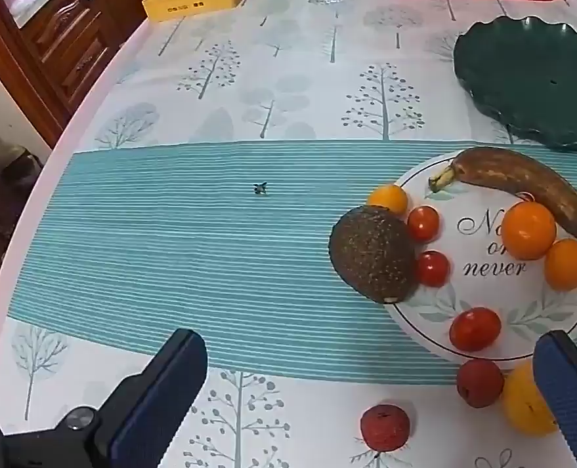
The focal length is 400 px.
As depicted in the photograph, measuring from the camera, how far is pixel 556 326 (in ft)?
0.82

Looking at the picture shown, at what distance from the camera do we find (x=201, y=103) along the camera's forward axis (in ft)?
1.54

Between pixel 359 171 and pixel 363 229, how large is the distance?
0.365 ft

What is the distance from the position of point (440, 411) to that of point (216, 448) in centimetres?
16.4

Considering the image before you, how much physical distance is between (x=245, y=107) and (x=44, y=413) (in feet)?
1.28

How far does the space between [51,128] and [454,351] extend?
145.0cm

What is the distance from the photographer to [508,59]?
0.40m

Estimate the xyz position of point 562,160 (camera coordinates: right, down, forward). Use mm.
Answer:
(263, -71, 321)

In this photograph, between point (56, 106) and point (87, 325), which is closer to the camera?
point (87, 325)

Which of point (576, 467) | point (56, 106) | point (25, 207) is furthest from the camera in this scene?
point (56, 106)

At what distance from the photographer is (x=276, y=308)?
31.5cm

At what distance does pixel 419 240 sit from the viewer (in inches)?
11.91

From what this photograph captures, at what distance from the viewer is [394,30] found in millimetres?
476

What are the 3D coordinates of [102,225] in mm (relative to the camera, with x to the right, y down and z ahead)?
(-202, -7, 404)

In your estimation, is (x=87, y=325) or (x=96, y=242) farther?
(x=96, y=242)

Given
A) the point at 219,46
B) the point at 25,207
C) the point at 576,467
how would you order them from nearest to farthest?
1. the point at 576,467
2. the point at 25,207
3. the point at 219,46

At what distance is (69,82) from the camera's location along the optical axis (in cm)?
130.7

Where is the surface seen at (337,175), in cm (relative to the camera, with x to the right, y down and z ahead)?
(4.5, -5.4, 36.8)

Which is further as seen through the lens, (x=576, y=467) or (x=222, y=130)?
(x=222, y=130)

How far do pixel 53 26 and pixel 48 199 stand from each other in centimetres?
116.3

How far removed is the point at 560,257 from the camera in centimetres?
24.6

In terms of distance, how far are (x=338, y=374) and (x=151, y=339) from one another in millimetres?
160

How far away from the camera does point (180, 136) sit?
0.45 meters
